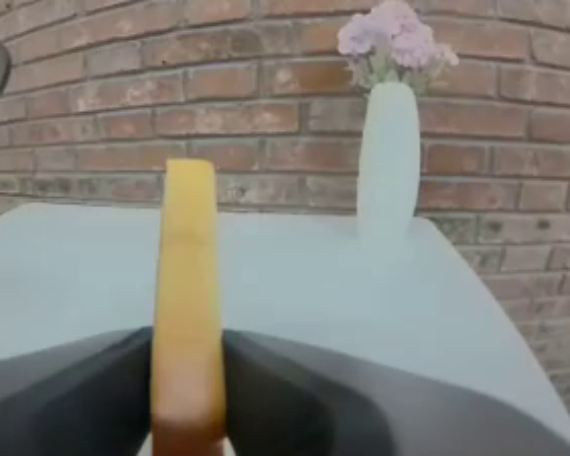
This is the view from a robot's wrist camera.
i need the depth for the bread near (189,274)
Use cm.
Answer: 10.7 cm
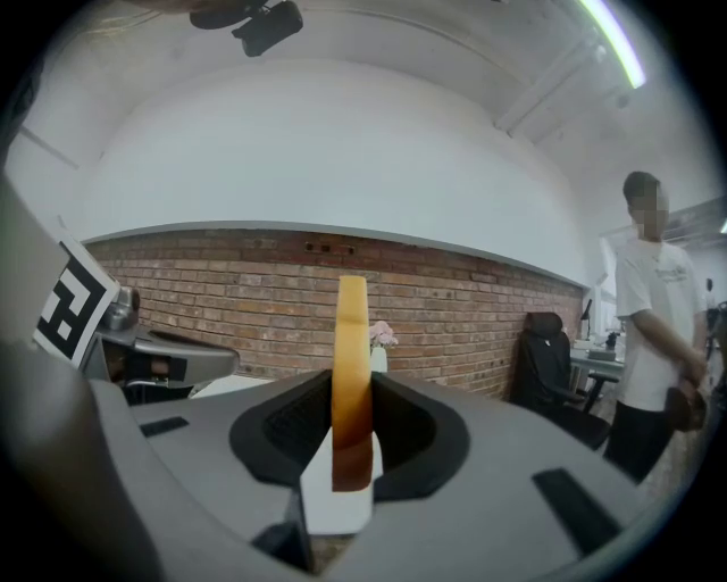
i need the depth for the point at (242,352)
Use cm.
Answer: 65.8 cm
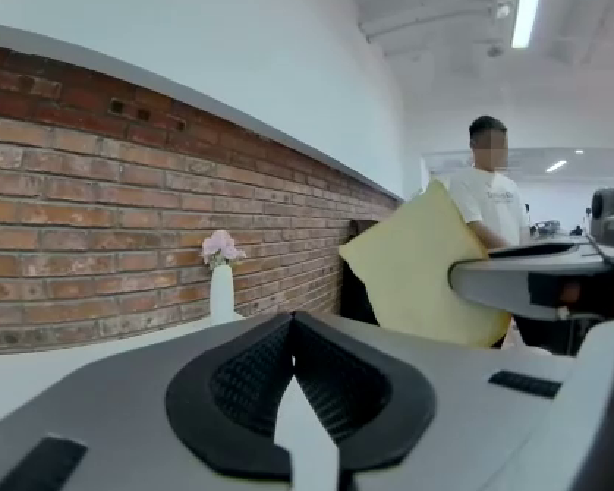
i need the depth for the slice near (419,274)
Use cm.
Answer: 17.5 cm
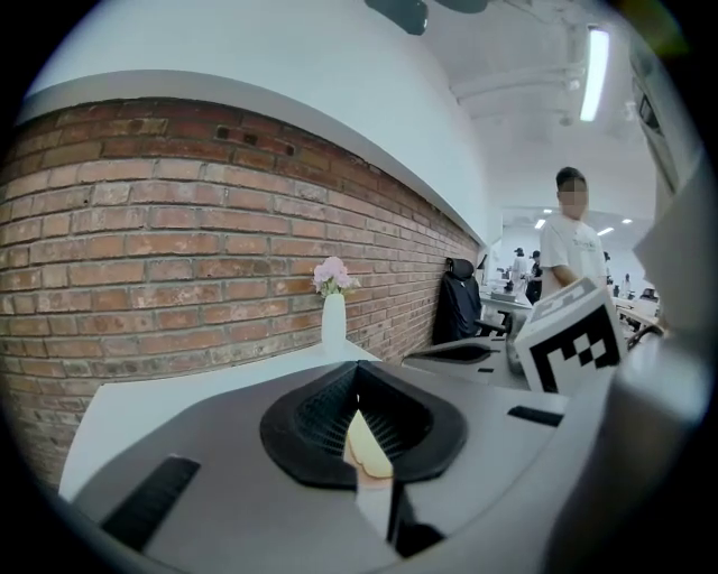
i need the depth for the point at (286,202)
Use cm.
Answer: 42.2 cm
